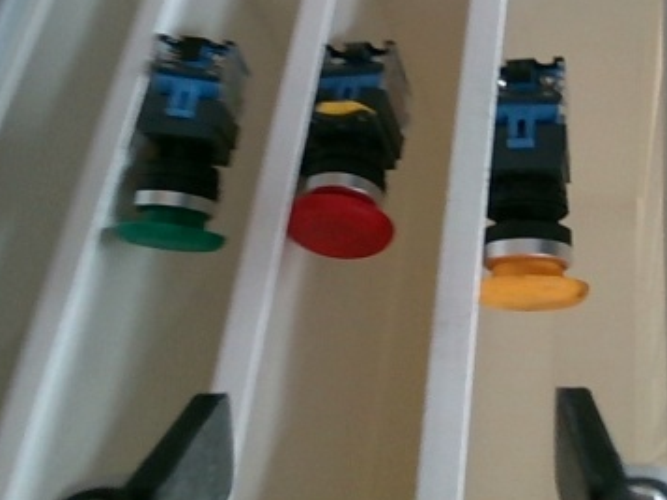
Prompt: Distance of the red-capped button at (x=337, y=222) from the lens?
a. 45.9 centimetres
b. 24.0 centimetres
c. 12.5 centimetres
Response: b

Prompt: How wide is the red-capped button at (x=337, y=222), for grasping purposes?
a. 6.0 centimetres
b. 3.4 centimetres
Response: b

